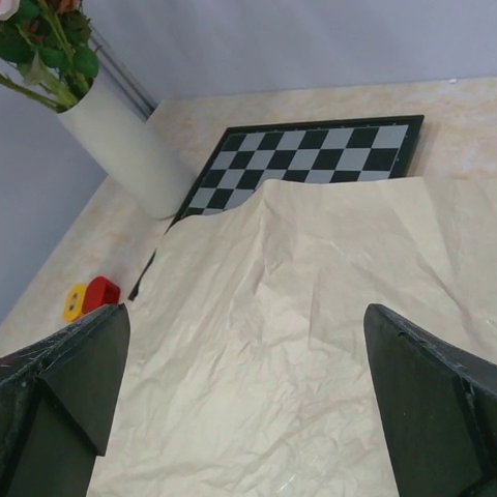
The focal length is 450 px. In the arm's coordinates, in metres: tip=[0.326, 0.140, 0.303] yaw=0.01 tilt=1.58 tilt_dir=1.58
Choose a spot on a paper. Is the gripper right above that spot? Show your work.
Paper: pixel (488, 256)
Where the gripper would land: (420, 491)
Error right in the image ~ 0.109 m
Error up in the image ~ 0.186 m
Image right, in the arm's axes = (cos(yaw), sin(yaw)) = (cos(0.01), sin(0.01)) = (1.000, 0.010)
Image up, in the arm's axes = (-sin(yaw), cos(yaw)) = (-0.010, 1.000)
Move = error right * image right + error up * image up = 0.109 * (1.000, 0.010) + 0.186 * (-0.010, 1.000) = (0.107, 0.187) m
New position = tip + move = (0.326, 0.140) + (0.107, 0.187) = (0.433, 0.327) m
Length of the move = sqrt(0.107**2 + 0.187**2) = 0.215 m
Lined up (within 0.02 m)? 0.215 >= 0.02, so no
